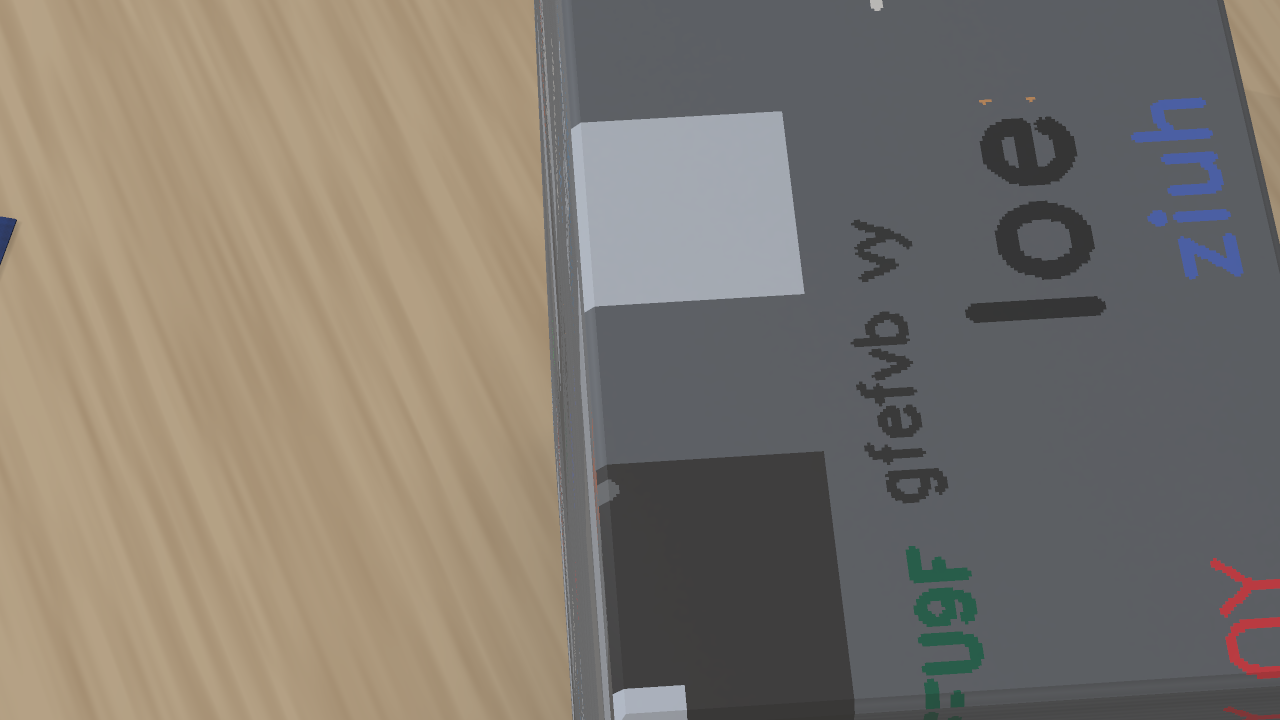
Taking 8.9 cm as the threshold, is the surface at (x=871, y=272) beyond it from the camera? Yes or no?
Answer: Yes
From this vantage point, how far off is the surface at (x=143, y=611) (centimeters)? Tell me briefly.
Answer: Somewhere near 53.1 cm.
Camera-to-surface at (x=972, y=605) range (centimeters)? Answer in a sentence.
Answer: Its depth is about 19.8 cm.
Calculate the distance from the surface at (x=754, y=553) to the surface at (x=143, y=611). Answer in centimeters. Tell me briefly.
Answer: 34.8 cm
